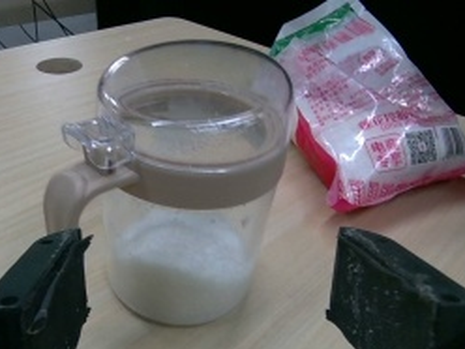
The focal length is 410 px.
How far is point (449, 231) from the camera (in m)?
0.27
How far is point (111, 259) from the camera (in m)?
0.20
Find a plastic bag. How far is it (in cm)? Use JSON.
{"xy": [383, 145], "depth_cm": 26.1}
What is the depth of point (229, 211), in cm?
15.1
